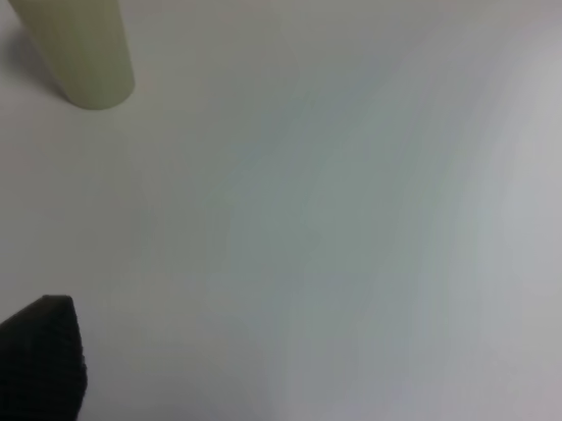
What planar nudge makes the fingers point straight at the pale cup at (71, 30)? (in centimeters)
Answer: 15.5 to the left; 1.6 up
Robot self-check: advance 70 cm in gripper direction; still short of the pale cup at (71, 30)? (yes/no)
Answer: no
